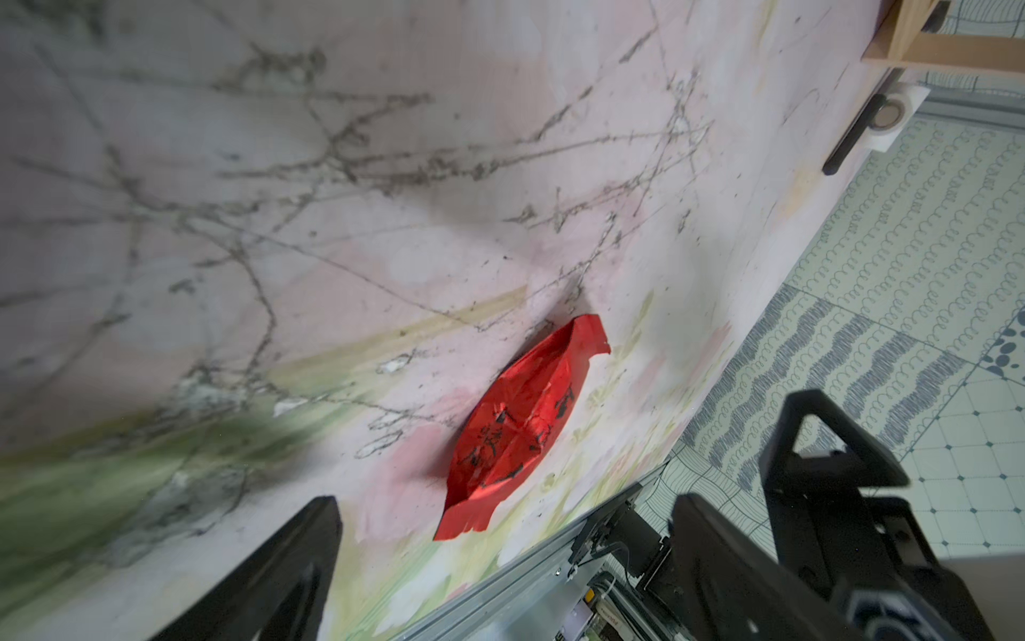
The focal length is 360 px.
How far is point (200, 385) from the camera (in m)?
0.07
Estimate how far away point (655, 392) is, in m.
0.36
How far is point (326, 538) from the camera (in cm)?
9.0
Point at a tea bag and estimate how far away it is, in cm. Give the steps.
Pixel: (521, 427)
Endpoints: (437, 527), (597, 315)
Apparent size = √((597 - 437)² + (527 - 315)²) = 266 px
Actual size ≈ 10.0 cm
Depth = focal length × actual size / apparent size = 360 × 10.0 / 266 = 13.5 cm
